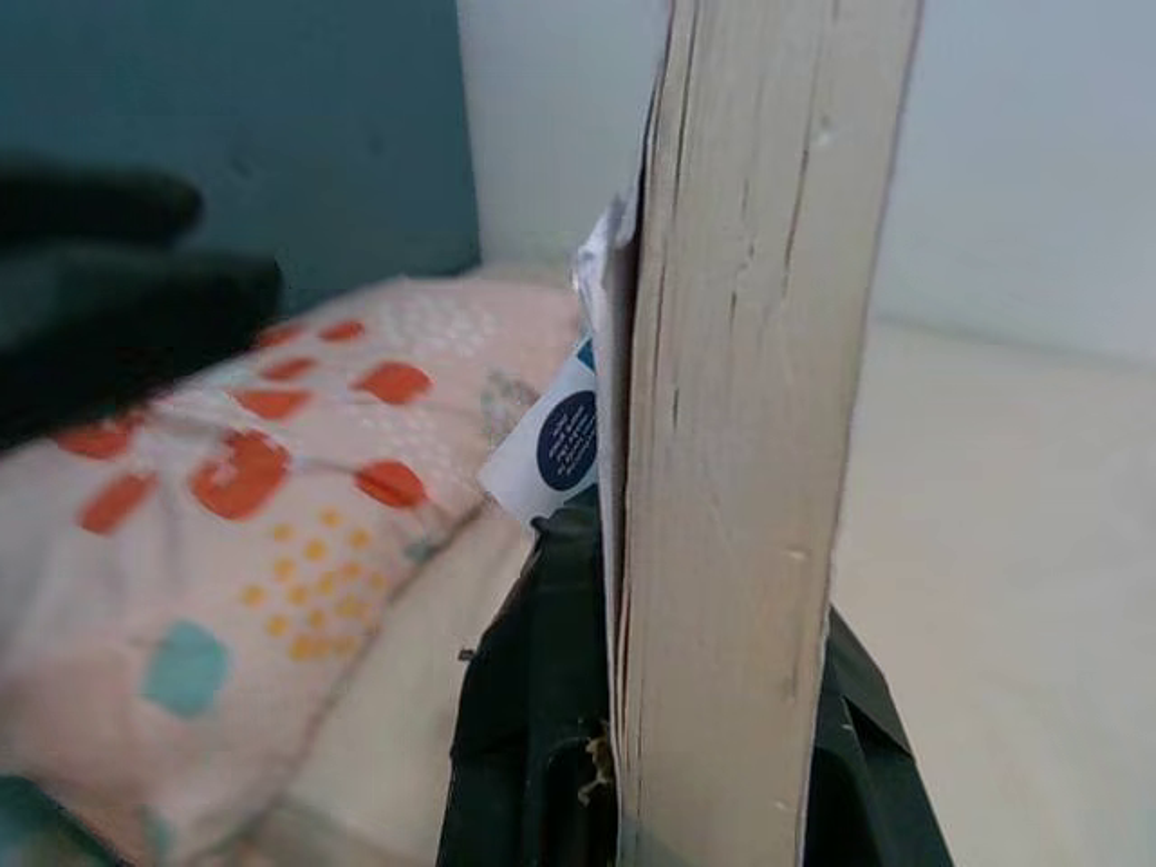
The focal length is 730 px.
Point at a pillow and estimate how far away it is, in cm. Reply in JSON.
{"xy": [271, 542], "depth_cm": 51.2}
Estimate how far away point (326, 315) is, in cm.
78.6
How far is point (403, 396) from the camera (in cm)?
63.5
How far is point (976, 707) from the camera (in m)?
0.49
